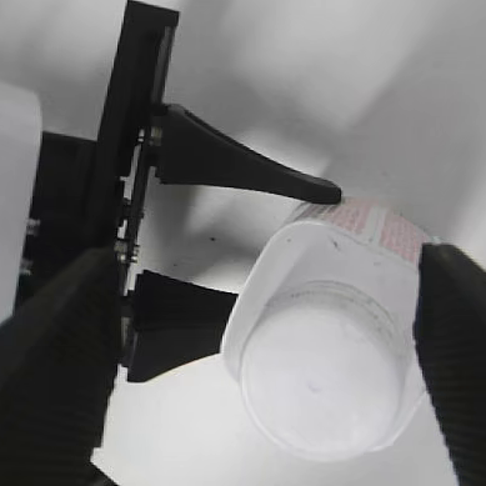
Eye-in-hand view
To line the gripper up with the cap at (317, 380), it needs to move 1.1 cm right.
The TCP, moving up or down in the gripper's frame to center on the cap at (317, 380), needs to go 3.0 cm down.
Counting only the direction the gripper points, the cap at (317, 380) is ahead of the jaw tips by 0.8 cm.
